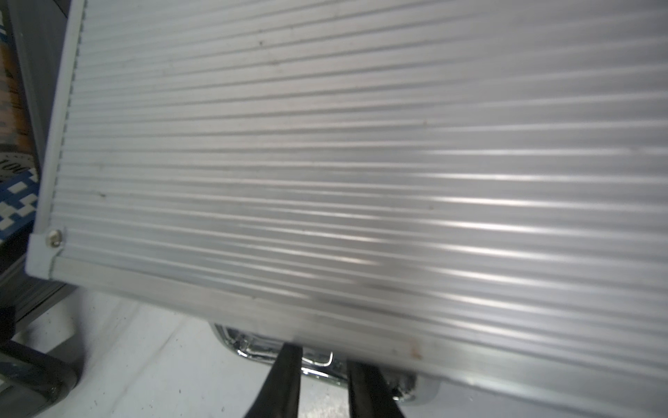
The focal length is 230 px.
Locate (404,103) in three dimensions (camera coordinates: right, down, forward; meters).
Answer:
(0.020, -0.025, 0.061)

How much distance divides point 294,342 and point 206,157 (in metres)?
0.059

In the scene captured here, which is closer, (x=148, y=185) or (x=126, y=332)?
(x=148, y=185)

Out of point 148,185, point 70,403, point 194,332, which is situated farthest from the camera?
point 70,403

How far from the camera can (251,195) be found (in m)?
0.069

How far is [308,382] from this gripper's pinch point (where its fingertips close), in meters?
0.043

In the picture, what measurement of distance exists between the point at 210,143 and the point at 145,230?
36mm

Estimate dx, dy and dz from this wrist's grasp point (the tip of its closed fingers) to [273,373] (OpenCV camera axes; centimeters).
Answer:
(-1.7, -0.5, -2.5)

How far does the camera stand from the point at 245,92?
0.074 meters

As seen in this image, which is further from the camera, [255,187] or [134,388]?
[134,388]

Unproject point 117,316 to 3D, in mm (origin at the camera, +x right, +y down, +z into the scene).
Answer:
(-147, 71, 164)

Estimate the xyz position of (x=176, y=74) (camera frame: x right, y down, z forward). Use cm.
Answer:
(-5.4, -4.5, 8.4)

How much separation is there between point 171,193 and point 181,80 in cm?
3.8

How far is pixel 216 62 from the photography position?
79 mm

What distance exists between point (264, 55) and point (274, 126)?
2.3 centimetres

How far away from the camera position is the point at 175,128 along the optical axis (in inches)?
3.22

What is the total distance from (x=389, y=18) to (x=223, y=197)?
67mm

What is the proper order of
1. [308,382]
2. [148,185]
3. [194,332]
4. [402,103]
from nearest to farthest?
[402,103], [148,185], [308,382], [194,332]

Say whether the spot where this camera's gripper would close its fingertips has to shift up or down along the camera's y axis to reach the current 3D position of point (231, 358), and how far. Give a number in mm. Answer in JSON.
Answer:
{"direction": "down", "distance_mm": 30}

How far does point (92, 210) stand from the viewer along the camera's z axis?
0.089m

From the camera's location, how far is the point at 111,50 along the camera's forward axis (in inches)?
3.71

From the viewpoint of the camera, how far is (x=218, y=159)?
7.4cm

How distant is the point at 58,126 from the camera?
0.322 ft

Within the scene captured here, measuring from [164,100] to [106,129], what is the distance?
1.18 inches

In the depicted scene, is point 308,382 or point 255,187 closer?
point 255,187

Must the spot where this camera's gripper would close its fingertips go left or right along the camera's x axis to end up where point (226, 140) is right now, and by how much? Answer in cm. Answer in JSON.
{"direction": "left", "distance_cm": 3.2}

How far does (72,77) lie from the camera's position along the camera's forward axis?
99 mm
